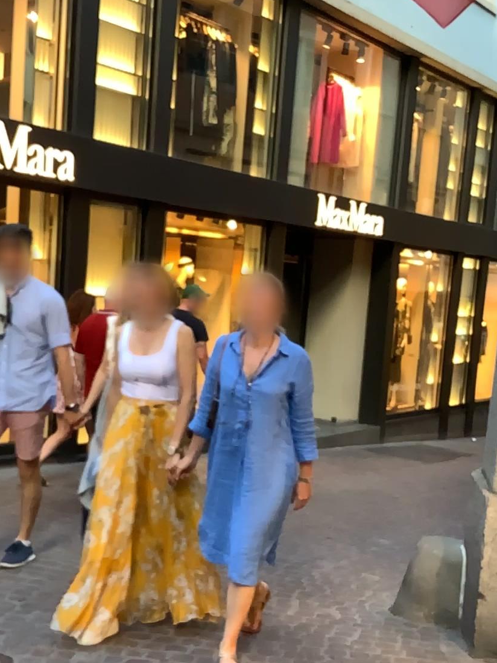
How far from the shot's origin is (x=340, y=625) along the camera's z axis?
438cm

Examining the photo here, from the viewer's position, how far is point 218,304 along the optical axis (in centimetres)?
419

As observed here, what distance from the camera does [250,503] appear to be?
3.89m

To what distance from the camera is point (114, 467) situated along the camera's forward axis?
13.6ft

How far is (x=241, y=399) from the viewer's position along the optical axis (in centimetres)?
387

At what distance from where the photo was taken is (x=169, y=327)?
419 centimetres

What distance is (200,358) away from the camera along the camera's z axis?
13.5ft
